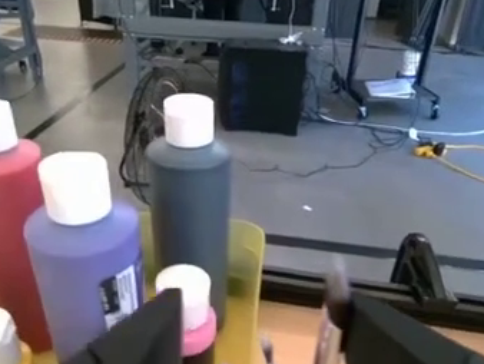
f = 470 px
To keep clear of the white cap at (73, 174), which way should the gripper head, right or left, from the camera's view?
Right.
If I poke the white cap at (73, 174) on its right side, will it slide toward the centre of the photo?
No.
